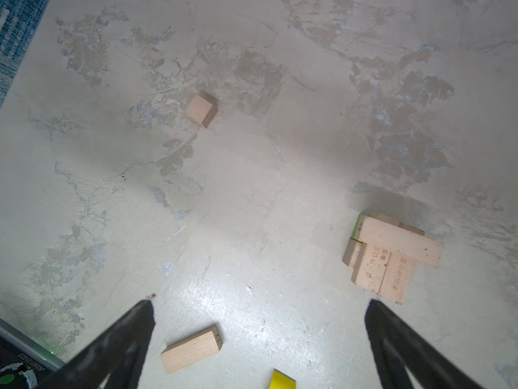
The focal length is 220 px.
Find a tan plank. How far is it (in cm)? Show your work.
Pixel: (193, 349)
Opposite edges: (163, 363), (219, 337)
Size in the image = √((219 − 163)² + (363 − 337)²) = 62 px
Physical size ≈ 7.9 cm
Depth = focal length × physical size / size in the image = 220 × 7.9 / 62 = 28.0 cm
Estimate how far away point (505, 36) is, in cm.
27.2
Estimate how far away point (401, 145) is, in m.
0.276
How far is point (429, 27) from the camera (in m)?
0.285
